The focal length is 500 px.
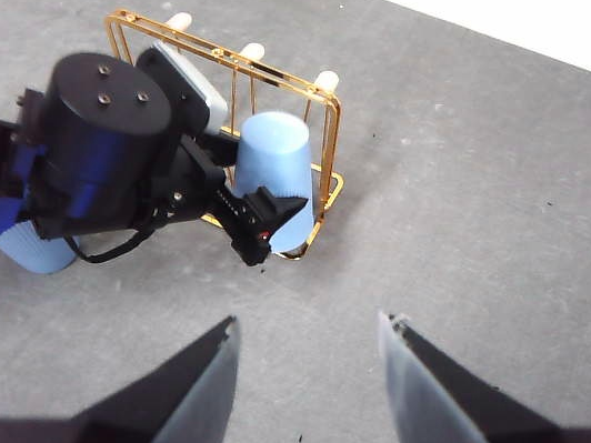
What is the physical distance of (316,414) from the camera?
1.404 ft

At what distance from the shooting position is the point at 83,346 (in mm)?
450

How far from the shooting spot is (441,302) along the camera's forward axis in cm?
49.5

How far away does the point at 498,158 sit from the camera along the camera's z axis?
610mm

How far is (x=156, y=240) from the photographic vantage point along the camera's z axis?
1.693 ft

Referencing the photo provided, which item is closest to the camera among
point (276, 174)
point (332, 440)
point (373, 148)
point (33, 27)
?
point (276, 174)

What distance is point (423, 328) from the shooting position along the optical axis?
47.9 cm

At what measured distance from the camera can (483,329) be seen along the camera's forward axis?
1.576ft

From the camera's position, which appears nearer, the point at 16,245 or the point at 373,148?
the point at 16,245

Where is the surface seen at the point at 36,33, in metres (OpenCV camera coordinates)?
(-0.339, -0.246, 0.682)

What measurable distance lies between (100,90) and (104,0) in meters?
0.562

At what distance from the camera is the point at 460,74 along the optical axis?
69.4 cm

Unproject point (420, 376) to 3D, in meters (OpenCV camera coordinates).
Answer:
(0.025, 0.031, 0.099)

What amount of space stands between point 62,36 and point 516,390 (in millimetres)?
686

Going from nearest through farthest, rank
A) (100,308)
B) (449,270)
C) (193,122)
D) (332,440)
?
(193,122)
(332,440)
(100,308)
(449,270)

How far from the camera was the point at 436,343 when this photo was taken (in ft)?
1.543

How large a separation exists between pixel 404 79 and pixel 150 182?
0.477 meters

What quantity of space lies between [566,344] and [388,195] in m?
0.235

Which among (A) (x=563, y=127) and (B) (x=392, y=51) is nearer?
(A) (x=563, y=127)

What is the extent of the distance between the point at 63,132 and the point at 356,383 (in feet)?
1.041

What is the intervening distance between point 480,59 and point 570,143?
7.11 inches

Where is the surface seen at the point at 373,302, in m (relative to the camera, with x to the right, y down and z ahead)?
(0.078, 0.081, 0.491)
